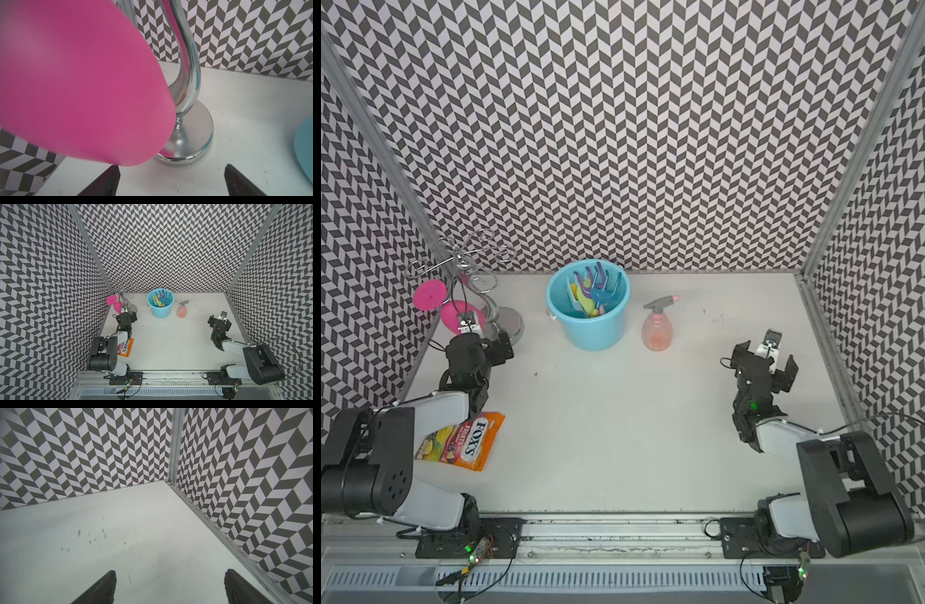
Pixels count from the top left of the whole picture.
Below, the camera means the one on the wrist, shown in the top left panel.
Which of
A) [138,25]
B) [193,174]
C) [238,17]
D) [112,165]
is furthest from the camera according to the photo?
[138,25]

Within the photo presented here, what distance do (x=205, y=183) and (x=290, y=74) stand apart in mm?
401

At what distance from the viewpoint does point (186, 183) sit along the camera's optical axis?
0.178 meters

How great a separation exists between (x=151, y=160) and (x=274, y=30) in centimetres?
41.5

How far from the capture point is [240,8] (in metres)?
0.270

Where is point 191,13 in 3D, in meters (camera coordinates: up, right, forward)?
(0.232, 0.081, 0.306)

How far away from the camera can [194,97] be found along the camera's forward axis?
0.150 metres

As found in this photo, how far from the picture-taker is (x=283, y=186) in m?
0.168

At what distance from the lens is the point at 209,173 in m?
0.185

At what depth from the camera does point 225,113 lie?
25.9cm

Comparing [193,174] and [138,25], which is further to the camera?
[138,25]

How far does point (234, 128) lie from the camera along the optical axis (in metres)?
0.236

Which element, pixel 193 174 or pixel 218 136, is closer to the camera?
pixel 193 174

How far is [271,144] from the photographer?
211mm

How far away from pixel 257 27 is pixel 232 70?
0.119 meters

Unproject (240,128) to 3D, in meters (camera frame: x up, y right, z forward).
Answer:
(-0.053, 0.166, 0.234)

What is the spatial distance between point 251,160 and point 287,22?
31.6cm
